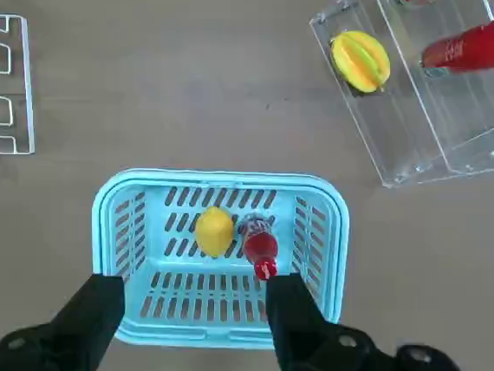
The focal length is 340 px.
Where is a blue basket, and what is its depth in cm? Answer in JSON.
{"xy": [321, 224], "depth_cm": 46.2}
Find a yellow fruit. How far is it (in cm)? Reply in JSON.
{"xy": [214, 231], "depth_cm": 54.7}
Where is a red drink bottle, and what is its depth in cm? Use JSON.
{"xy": [258, 244], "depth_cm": 47.0}
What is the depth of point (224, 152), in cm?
58.2
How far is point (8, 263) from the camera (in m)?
0.615
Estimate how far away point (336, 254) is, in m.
0.422
